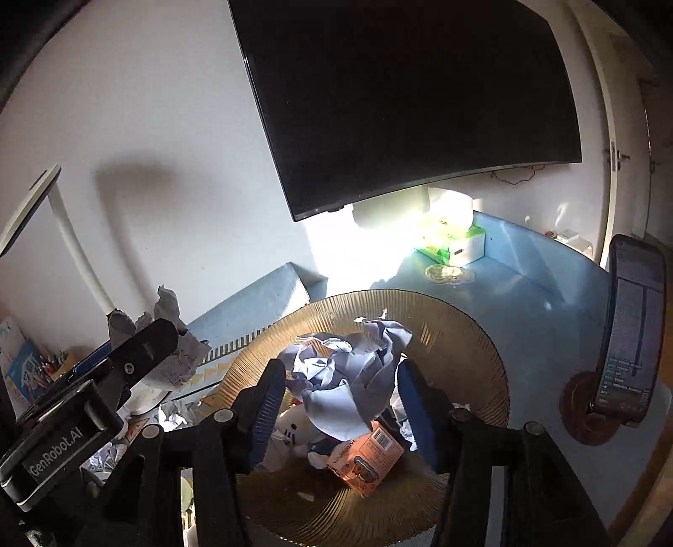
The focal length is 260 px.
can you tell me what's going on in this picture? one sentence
a two-fingered gripper is around a crumpled piece of paper above an amber bowl on a blue table, with a small orange box in the bowl and a big dark screen behind.
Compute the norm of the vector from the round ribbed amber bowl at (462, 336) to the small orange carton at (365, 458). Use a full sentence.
As the crow flies, the round ribbed amber bowl at (462, 336) to the small orange carton at (365, 458) is 0.139 m.
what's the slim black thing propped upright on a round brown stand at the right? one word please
phone
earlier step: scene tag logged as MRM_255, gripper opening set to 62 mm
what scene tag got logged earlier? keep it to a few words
scene tag MRM_255
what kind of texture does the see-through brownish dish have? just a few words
fine ridges all around
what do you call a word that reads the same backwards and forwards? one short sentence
it's called a palindrome.
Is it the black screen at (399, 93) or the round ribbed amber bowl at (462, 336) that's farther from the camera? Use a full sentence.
Between the black screen at (399, 93) and the round ribbed amber bowl at (462, 336), the one lying at greater depth is the black screen.
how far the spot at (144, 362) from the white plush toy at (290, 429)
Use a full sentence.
The Euclidean distance from the spot at (144, 362) to the white plush toy at (290, 429) measures 0.156 m.
